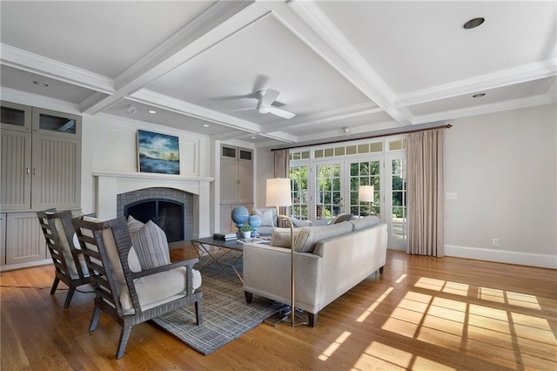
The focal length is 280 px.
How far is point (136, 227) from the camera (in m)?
2.34
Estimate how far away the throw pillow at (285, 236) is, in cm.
271.1
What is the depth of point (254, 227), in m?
4.11
